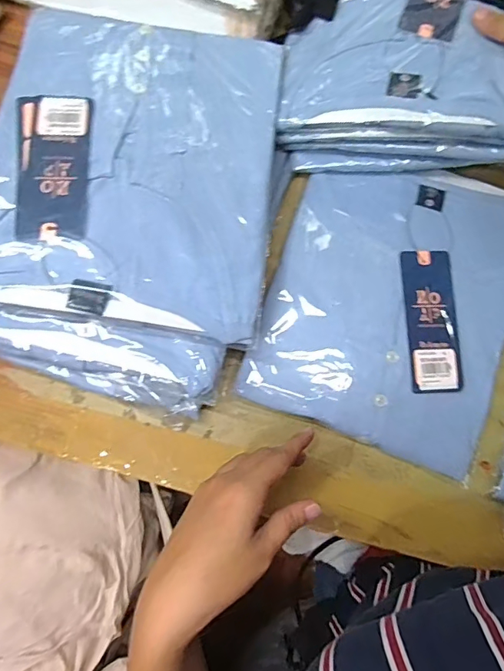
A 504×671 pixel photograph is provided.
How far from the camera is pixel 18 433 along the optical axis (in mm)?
405

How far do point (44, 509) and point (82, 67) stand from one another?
0.486 m

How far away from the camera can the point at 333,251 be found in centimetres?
39.5

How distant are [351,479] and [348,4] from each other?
0.410 m

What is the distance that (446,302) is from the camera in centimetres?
38.2

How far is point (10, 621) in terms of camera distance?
1.878 feet

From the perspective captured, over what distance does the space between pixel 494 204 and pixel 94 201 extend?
1.134ft

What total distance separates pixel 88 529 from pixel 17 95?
48.9 centimetres

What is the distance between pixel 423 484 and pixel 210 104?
14.23 inches

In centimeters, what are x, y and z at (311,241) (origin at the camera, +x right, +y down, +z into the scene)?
(5.4, -8.6, 40.2)

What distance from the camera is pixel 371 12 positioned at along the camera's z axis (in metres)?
0.360

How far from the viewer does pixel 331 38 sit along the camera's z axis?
366mm

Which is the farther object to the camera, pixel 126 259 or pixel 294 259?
pixel 294 259

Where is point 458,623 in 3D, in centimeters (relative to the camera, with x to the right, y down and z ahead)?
(10.6, 14.5, 24.3)

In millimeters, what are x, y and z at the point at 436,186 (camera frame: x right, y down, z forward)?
(171, -138, 403)

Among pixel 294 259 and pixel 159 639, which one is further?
pixel 294 259

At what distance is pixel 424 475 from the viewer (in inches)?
15.31

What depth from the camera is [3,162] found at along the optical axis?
338mm

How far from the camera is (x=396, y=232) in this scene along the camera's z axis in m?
0.391

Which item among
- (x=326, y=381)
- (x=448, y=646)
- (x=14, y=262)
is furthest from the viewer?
(x=326, y=381)

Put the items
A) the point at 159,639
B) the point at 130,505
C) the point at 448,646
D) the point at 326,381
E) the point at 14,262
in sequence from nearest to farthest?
the point at 448,646 → the point at 159,639 → the point at 14,262 → the point at 326,381 → the point at 130,505

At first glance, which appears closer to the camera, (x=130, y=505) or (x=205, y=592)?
(x=205, y=592)

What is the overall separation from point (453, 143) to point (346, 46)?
0.401ft
